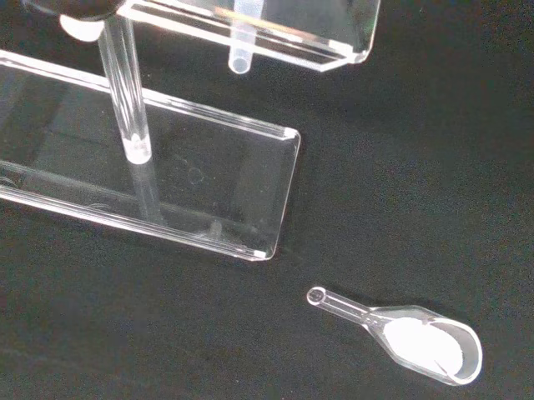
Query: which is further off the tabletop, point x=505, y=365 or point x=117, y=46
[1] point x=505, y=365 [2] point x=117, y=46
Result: 2
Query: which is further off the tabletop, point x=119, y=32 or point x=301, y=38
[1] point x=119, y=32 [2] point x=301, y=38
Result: 2
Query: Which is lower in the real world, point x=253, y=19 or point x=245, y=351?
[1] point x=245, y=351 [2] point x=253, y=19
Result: 1
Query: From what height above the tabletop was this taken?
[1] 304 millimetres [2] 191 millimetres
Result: 1
